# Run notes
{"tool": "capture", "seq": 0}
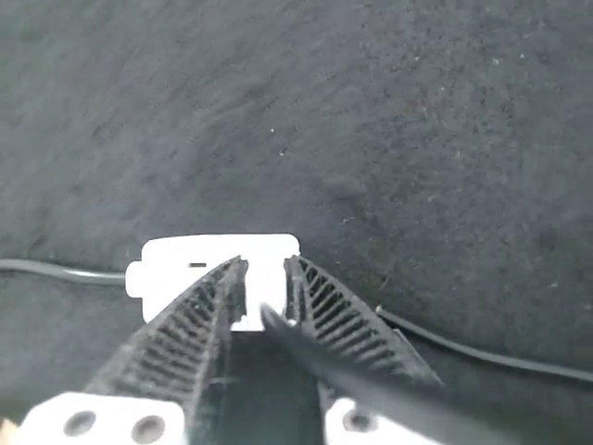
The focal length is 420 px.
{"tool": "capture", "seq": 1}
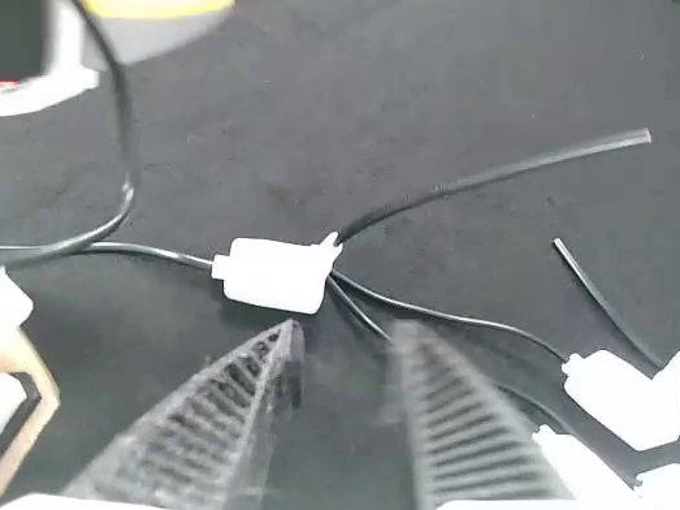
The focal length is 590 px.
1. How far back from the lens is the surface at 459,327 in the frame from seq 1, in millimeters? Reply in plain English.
The surface at 459,327 in the frame from seq 1 has a depth from the camera of 326 mm.
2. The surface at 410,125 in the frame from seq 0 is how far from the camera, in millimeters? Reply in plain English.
From the lens, the surface at 410,125 in the frame from seq 0 is about 134 mm away.
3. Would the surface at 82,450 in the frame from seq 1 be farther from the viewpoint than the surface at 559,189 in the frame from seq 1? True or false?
false
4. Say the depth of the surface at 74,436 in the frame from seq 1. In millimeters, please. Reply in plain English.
The surface at 74,436 in the frame from seq 1 sits 285 mm from the camera.
